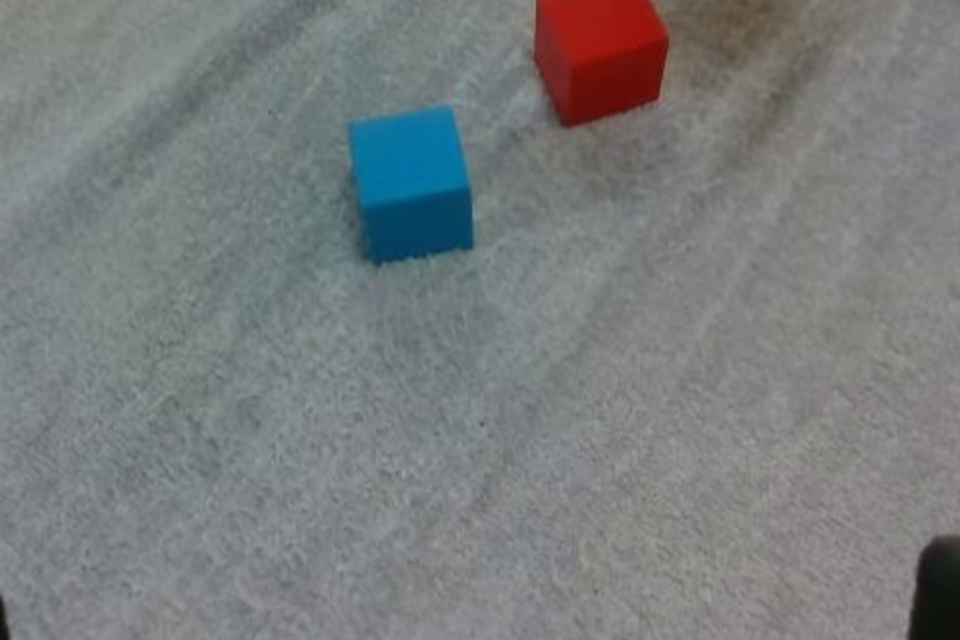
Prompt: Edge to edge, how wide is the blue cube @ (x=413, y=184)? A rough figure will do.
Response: 38 mm or so.

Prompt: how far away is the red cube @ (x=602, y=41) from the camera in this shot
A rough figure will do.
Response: About 406 mm from the camera.

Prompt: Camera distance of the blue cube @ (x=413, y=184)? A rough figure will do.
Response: Depth: 389 mm.

